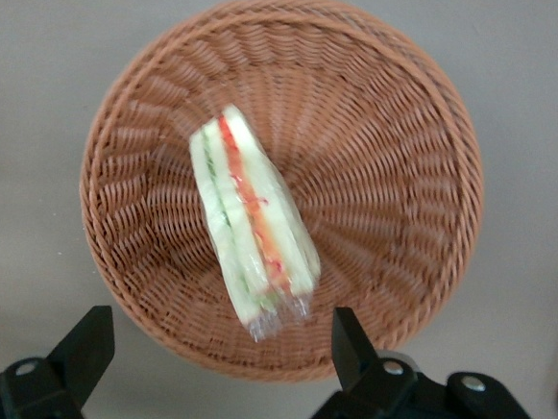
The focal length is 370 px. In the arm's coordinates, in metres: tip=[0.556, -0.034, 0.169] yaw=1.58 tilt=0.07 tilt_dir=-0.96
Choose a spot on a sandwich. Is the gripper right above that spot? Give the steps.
Sandwich: pixel (251, 222)
Spot straight below the gripper: (237, 262)
Offset right in the picture ≈ 0.007 m
Offset up in the picture ≈ 0.021 m
Picture right, in the arm's axes = (cos(yaw), sin(yaw)) = (cos(1.58), sin(1.58)) = (-0.009, 1.000)
Picture up, in the arm's axes = (-sin(yaw), cos(yaw)) = (-1.000, -0.009)
Move = offset right · picture right + offset up · picture up = 0.007 · (-0.009, 1.000) + 0.021 · (-1.000, -0.009) = (-0.021, 0.007) m
Goal = tip + move = (0.556, -0.034) + (-0.021, 0.007) = (0.535, -0.027) m
Length of the move = √((-0.021)² + 0.007²) = 0.022 m
Lined up (within 0.02 m)? 0.022 ≥ 0.02, so no
